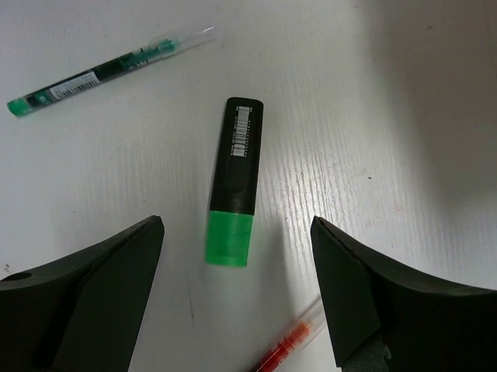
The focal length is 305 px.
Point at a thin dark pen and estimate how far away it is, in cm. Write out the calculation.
Location: (109, 68)
Edges: (10, 110), (213, 26)
Apparent size = √((213 − 10)² + (110 − 26)²) = 220 px
Actual size ≈ 14.2 cm
Distance = focal length × actual size / apparent size = 305 × 14.2 / 220 = 19.7 cm
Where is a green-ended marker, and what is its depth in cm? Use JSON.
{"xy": [236, 182], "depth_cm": 18.2}
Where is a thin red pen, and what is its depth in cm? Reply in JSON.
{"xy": [283, 347], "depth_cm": 18.6}
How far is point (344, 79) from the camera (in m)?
0.20
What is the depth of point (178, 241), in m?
0.19
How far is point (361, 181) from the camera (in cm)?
19.9
